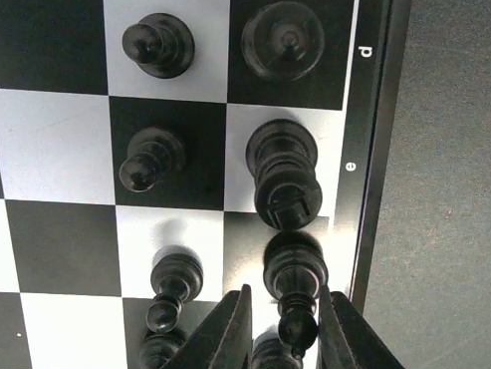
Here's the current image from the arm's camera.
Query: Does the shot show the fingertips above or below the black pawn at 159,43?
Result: below
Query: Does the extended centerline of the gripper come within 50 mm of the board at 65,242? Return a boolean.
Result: false
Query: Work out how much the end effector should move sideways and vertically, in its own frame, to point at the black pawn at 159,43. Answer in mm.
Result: 27 to the left, 61 up
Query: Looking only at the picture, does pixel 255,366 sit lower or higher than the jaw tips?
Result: lower
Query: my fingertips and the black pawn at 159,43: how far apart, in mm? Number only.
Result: 68
